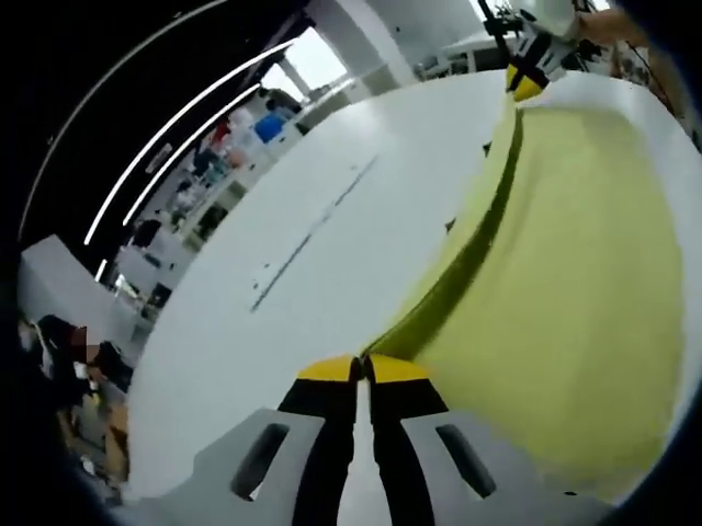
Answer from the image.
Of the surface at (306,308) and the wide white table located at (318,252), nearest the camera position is the surface at (306,308).
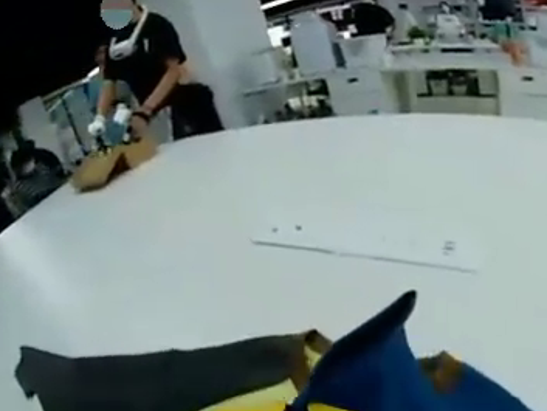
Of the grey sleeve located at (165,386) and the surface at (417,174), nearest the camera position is the grey sleeve located at (165,386).
